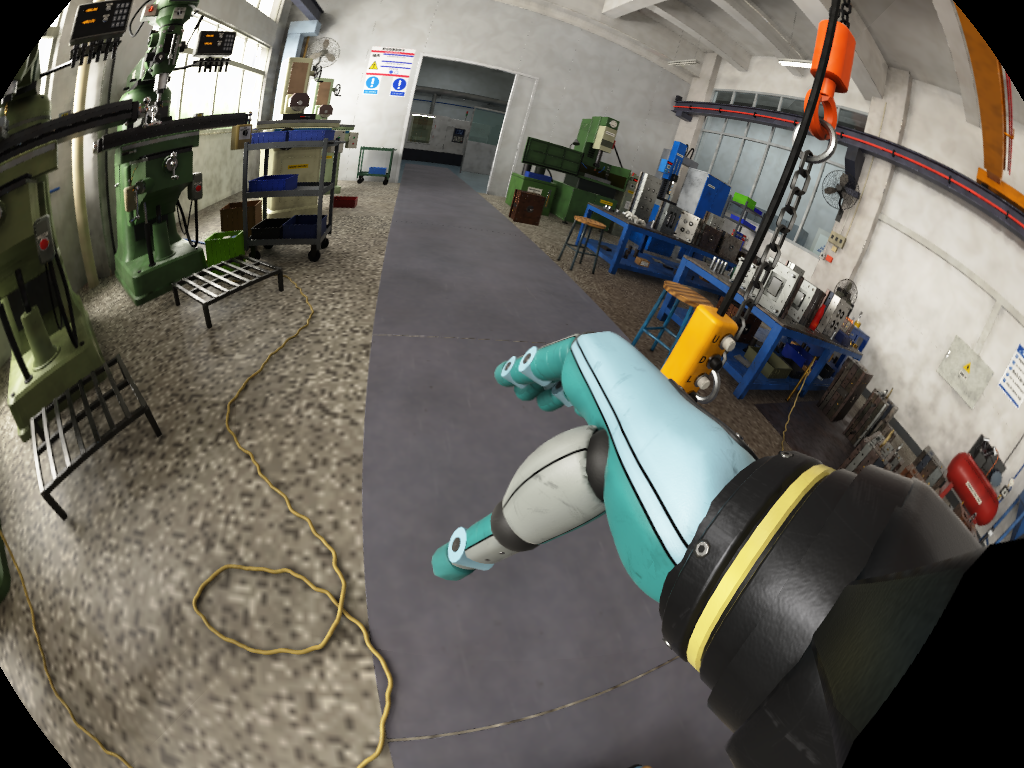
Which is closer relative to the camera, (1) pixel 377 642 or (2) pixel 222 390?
(1) pixel 377 642

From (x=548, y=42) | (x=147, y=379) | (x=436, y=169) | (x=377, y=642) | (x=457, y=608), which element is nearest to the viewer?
(x=377, y=642)

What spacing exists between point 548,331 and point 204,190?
481.7cm

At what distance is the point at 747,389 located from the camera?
184.7 cm

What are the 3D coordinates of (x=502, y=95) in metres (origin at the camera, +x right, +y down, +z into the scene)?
(-0.426, -12.927, 12.094)

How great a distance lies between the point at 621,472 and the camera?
82mm

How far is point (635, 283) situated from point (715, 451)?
3573mm

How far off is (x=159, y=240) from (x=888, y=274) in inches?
291.71

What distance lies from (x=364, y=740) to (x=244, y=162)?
2.681 metres

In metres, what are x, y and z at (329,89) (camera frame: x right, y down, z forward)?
(-2.551, -4.116, 3.227)

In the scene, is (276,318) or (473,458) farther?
(276,318)

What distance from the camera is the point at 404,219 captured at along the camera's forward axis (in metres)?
3.319

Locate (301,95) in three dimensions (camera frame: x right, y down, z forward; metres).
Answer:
(-2.025, -2.775, 2.143)

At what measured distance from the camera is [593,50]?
454.4 cm

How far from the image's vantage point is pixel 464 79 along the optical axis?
36.830ft

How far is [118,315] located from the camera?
1.098m

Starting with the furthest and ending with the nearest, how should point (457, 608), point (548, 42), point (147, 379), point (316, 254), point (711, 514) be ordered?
1. point (548, 42)
2. point (316, 254)
3. point (147, 379)
4. point (457, 608)
5. point (711, 514)

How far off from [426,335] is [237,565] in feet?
4.082

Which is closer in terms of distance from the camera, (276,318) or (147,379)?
(147,379)

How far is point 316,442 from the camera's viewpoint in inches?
38.66

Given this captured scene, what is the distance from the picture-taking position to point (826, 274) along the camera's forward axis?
349.6 centimetres

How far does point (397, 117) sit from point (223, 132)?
308.2cm

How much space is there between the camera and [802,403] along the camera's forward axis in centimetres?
216.4
